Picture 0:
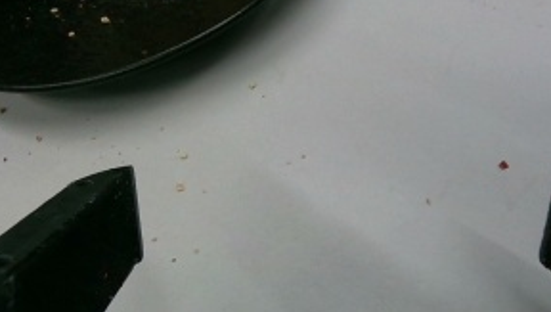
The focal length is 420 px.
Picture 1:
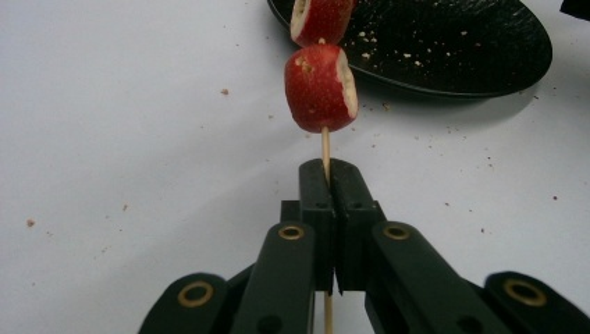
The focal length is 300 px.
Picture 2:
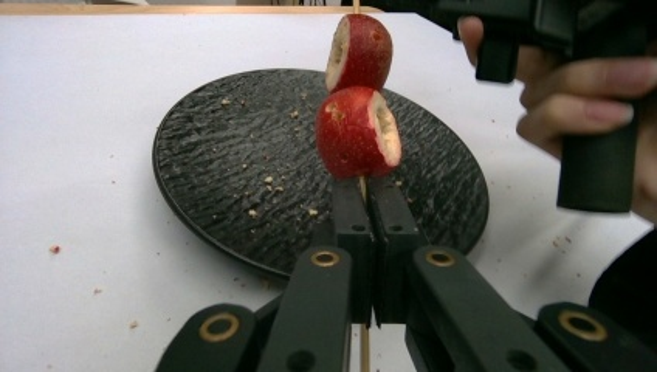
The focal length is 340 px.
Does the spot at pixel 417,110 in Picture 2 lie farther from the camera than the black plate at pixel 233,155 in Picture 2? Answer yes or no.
yes
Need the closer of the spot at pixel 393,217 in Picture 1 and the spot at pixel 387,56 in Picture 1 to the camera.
spot at pixel 393,217 in Picture 1
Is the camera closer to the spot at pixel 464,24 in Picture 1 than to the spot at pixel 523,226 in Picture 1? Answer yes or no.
no
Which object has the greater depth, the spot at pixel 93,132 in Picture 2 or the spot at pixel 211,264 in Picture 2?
spot at pixel 93,132 in Picture 2
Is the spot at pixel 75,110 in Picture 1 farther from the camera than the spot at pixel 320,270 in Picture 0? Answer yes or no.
yes
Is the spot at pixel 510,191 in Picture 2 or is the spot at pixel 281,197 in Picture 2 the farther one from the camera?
spot at pixel 510,191 in Picture 2
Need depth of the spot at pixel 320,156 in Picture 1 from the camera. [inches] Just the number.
6.2
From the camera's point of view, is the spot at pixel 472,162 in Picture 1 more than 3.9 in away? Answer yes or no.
yes
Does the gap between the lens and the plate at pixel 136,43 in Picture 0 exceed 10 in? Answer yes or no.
no
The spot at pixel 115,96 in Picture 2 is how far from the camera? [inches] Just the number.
9.8
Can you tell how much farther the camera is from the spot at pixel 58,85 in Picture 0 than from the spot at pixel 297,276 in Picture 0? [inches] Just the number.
1.5
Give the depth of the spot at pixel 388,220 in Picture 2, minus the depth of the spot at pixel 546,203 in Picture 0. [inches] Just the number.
-1.4
